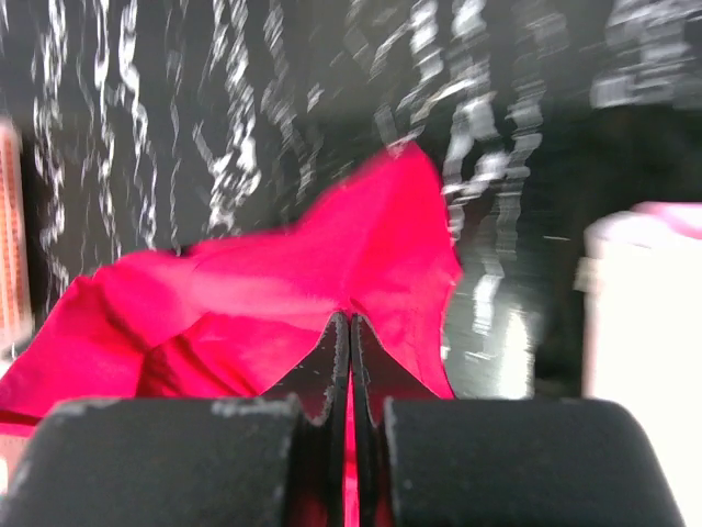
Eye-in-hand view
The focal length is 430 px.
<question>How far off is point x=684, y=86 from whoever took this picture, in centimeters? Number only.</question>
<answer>27</answer>
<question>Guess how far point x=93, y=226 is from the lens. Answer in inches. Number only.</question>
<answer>20</answer>
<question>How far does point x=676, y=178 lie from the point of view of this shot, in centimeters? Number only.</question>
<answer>26</answer>
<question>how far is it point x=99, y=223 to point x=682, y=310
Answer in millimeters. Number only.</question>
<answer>554</answer>
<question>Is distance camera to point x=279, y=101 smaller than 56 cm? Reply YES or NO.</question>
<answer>YES</answer>
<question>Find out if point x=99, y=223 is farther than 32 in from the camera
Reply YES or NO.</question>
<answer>NO</answer>
